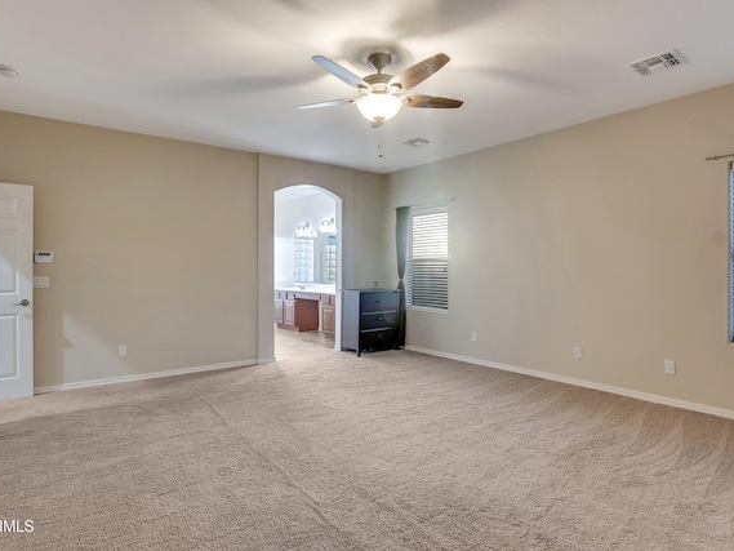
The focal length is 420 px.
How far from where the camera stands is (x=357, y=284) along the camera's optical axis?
22.7 ft

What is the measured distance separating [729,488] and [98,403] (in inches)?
195

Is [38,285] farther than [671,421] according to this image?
Yes

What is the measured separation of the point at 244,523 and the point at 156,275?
3685 mm

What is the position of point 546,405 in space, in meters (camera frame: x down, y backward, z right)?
(1.23, -4.04, 1.69)

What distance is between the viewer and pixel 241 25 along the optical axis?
2.74 m

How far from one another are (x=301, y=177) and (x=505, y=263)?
311 cm

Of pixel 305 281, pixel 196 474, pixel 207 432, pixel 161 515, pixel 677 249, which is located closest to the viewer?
pixel 161 515

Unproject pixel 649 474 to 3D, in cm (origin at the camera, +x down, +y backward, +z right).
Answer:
(126, -273, 179)

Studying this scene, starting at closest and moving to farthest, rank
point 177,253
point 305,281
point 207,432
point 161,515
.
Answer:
point 161,515 → point 207,432 → point 177,253 → point 305,281

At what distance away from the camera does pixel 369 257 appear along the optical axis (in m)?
7.07

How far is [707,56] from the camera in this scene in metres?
3.23

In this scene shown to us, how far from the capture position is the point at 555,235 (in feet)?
16.3

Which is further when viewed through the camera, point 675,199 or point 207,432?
point 675,199

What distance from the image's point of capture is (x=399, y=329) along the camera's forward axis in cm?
675

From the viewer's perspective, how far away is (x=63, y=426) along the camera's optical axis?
11.1ft

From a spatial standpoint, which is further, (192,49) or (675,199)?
(675,199)

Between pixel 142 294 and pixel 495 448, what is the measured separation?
4173 millimetres

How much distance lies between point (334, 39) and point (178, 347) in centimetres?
400

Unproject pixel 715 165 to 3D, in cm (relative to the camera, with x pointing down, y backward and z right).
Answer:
(-97, -383, 309)

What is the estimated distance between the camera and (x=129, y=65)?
3.26 meters

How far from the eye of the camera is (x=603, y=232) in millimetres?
4558

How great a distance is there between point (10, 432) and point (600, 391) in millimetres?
5419
